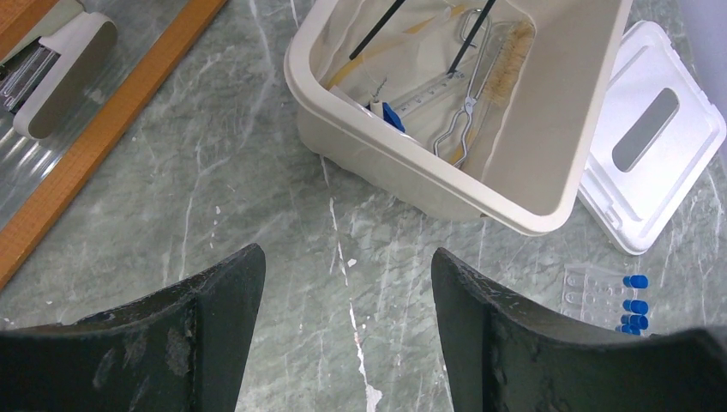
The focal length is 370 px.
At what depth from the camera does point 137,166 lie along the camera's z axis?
0.306 m

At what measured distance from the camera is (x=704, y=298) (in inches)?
19.36

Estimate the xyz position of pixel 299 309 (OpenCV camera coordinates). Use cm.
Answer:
(-5.6, 9.0, 33.1)

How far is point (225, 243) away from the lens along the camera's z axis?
0.319m

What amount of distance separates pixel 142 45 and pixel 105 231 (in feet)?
0.529

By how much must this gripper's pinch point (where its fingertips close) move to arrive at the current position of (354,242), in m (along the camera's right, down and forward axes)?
(-0.002, 0.015, 0.205)

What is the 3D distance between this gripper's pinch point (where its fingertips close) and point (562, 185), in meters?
0.186

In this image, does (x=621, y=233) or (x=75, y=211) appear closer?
(x=75, y=211)

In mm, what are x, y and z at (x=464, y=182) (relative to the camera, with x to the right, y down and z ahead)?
(63, -16, 230)

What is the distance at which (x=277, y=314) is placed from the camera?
32.4 cm

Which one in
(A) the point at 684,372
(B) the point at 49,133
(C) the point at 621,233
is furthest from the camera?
(C) the point at 621,233

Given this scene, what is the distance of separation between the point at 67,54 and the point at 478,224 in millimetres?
385

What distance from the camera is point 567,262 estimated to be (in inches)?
16.90

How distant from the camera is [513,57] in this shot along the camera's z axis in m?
0.383

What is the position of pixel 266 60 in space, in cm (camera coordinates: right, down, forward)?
(-9.2, -14.1, 35.2)

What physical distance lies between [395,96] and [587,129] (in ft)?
0.602

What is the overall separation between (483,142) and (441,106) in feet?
0.192

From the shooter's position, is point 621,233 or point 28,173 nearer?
point 28,173

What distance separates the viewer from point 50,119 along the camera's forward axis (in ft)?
0.873

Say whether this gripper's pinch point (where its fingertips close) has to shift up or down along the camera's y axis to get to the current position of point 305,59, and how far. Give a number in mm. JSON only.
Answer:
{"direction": "up", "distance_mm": 101}

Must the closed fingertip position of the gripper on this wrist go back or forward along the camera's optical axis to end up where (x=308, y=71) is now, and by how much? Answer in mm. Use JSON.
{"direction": "forward", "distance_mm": 58}

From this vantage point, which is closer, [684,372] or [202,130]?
[684,372]

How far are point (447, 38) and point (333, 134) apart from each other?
0.235 metres

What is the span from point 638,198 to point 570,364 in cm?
51.5

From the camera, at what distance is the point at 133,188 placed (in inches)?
11.92

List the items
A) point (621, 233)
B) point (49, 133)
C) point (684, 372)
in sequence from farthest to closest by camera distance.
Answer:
point (621, 233)
point (49, 133)
point (684, 372)

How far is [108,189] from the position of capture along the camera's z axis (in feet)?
0.974
